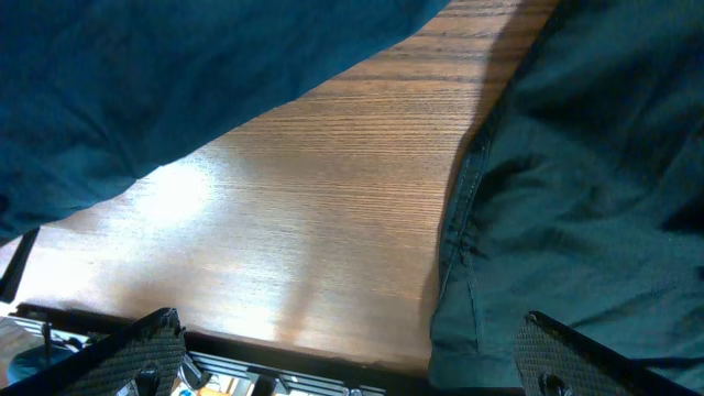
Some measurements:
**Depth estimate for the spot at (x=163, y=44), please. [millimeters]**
I'd estimate 192mm.

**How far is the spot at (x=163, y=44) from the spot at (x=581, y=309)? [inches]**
approx 11.9in

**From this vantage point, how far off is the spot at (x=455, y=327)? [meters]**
0.278m, roughly.

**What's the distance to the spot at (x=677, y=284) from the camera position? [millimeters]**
I'd estimate 201mm.

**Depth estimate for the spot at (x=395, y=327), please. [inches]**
I'd say 12.7in.

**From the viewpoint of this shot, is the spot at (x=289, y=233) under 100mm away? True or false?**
false

